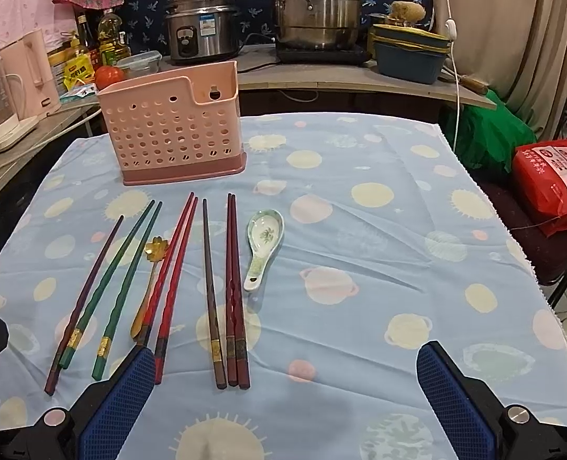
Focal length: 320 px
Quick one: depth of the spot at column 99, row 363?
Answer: 22.0 centimetres
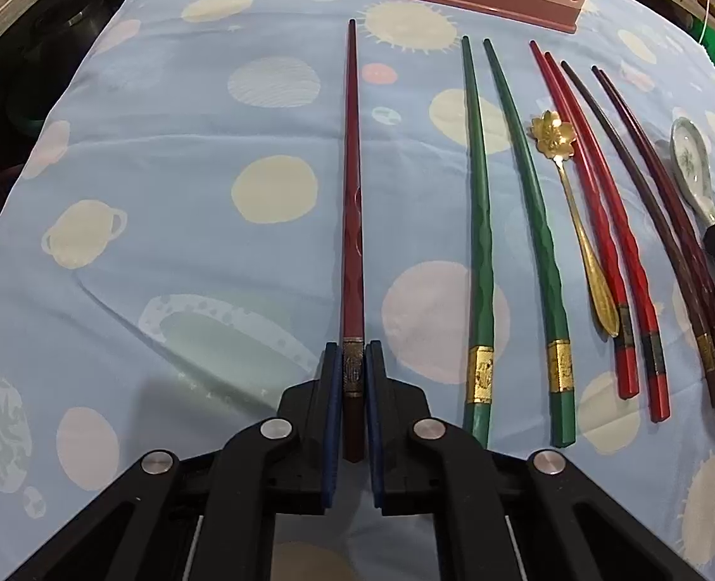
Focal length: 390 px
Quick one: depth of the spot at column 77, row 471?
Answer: 10.2 centimetres
